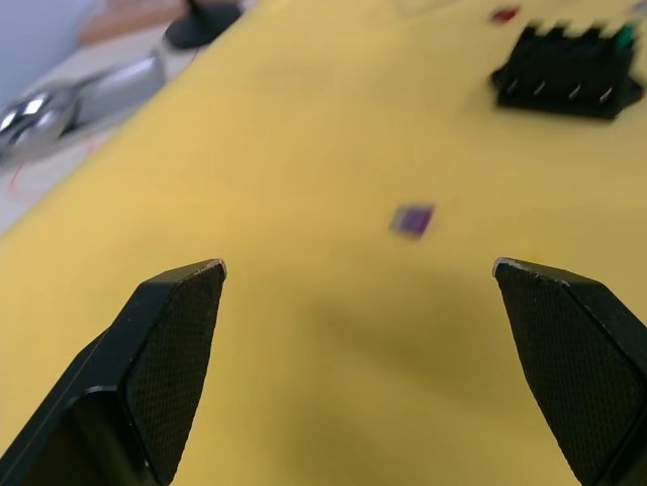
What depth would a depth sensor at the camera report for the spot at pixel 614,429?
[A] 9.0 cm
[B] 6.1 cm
B
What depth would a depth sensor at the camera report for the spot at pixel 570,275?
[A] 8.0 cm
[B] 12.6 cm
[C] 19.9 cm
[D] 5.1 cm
A
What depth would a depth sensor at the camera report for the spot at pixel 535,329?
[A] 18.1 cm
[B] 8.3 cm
B
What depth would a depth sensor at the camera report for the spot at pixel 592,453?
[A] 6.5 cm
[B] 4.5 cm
A
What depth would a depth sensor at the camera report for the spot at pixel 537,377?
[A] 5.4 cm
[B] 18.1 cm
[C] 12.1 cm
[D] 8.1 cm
D
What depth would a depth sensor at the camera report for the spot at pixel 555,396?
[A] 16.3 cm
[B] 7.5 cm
B
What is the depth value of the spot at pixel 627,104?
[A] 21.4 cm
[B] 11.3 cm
A
